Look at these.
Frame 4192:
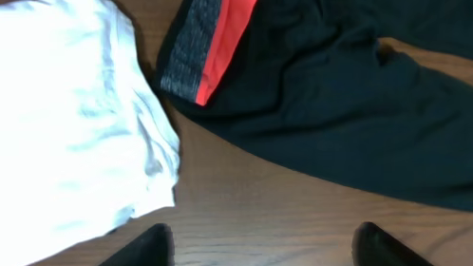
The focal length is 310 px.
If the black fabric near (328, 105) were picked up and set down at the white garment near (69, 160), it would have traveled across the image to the left.
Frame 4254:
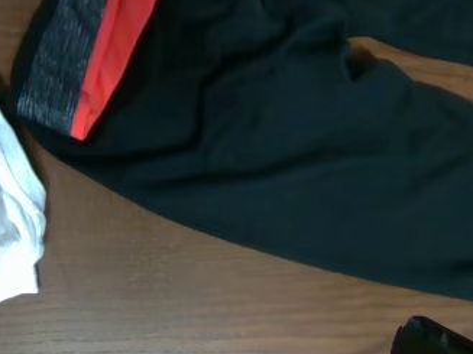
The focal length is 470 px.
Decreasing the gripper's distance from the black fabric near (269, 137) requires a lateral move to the right.
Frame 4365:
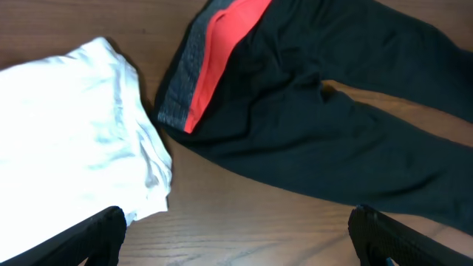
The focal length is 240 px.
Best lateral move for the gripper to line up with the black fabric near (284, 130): right.
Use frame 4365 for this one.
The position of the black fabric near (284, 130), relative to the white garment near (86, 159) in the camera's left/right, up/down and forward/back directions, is 234 millimetres right, 32 millimetres up and 107 millimetres forward.
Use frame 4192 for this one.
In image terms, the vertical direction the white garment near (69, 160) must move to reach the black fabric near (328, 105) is up.
